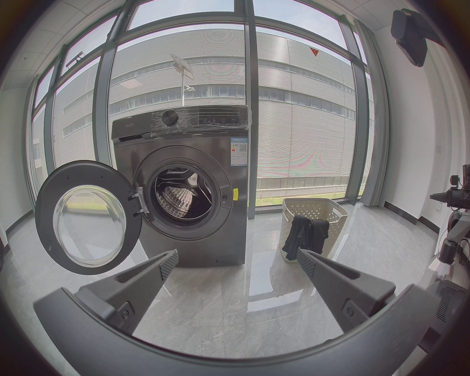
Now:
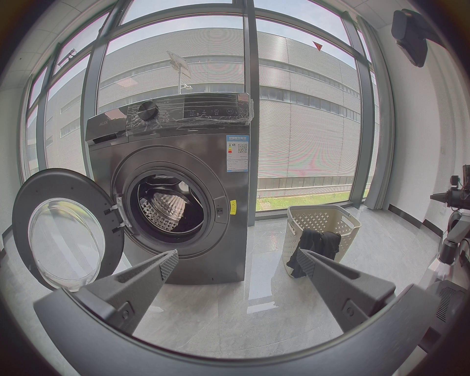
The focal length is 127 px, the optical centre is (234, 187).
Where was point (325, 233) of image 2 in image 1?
[314, 220]
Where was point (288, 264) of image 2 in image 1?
[283, 248]
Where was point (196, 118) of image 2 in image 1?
[208, 124]
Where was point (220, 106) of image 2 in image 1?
[226, 116]
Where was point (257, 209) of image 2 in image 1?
[257, 205]
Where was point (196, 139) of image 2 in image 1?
[207, 140]
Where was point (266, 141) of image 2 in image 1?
[265, 142]
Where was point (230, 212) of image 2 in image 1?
[233, 198]
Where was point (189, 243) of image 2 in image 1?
[198, 226]
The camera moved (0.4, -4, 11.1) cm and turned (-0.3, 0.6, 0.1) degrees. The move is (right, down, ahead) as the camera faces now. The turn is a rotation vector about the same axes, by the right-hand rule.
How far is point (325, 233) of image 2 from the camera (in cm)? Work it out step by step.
In image 1: (314, 220)
Lens distortion: too large to triangulate
Depth: about 47.3 cm
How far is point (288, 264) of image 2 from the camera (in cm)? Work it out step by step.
In image 1: (283, 248)
Lens distortion: too large to triangulate
Depth: about 56.5 cm
